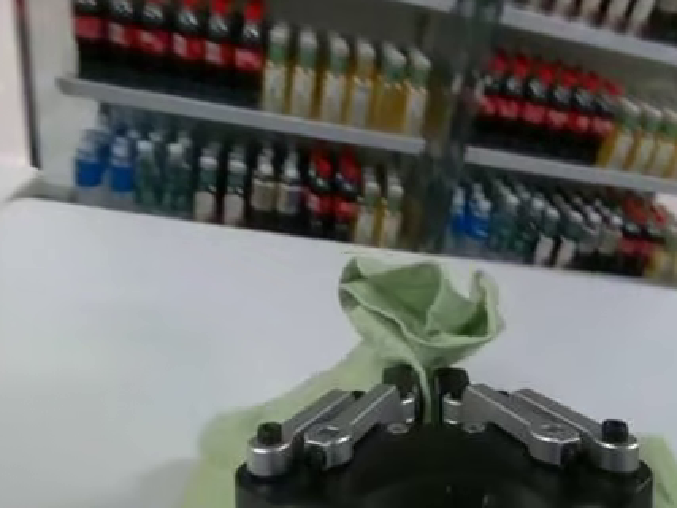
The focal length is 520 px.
From the lens, pixel (668, 281) is about 5 ft away.
The distance between the camera and pixel (214, 134) comes out to 5 ft.
The distance from the camera to pixel (354, 130) is 4 ft.
In this image, the depth of pixel (72, 84) is roughly 4 ft.
The depth of pixel (322, 278) is 2 ft.
